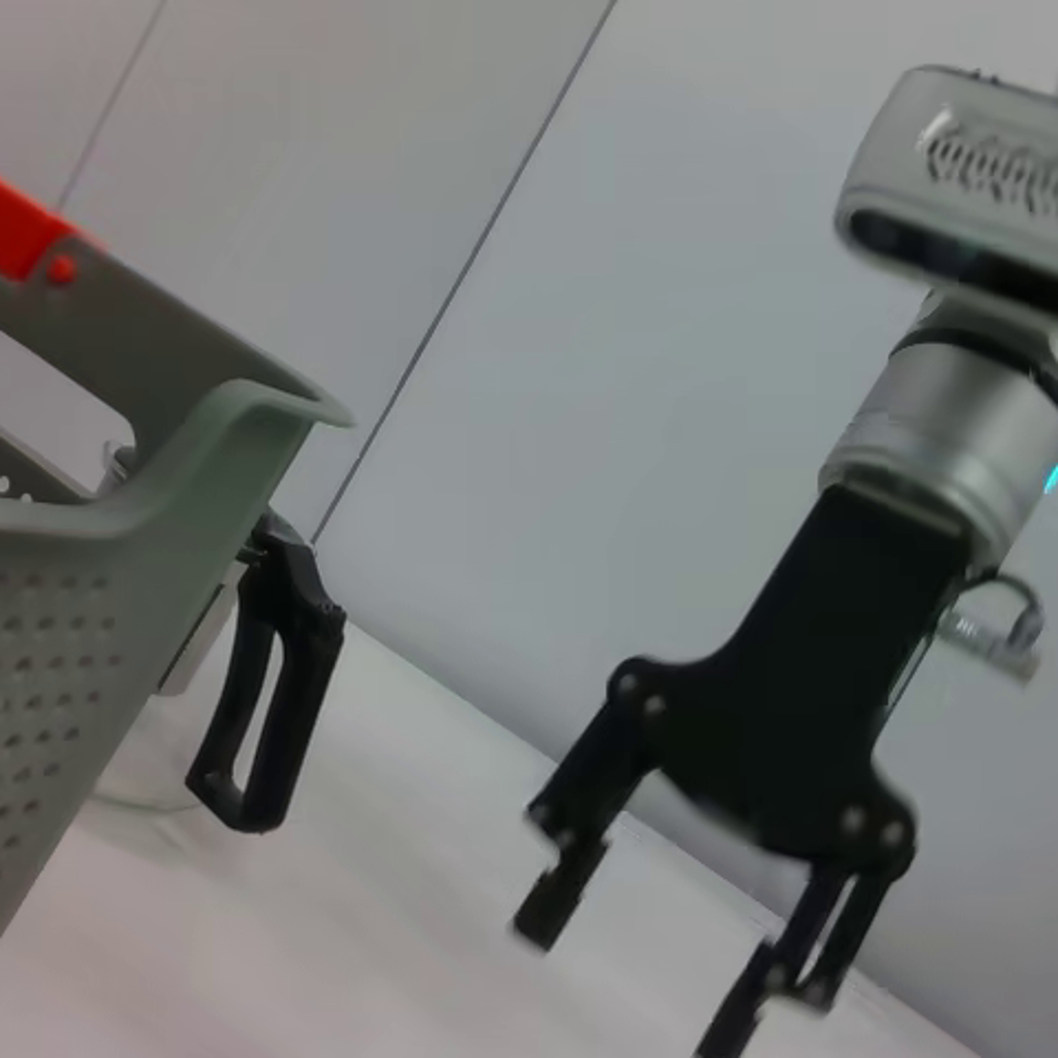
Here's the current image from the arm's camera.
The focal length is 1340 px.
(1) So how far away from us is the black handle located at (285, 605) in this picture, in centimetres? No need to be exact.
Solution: 50 cm
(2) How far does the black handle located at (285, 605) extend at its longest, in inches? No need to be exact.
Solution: 4 in
